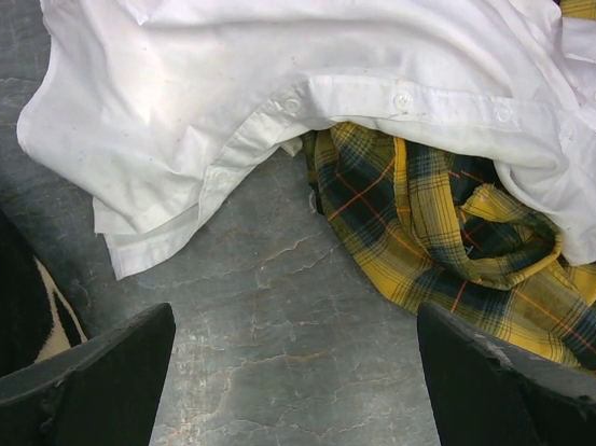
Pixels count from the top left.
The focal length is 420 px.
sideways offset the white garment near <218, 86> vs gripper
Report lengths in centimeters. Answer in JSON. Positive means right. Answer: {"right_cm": -6.5}
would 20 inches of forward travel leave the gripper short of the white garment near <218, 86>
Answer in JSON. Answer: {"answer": false}
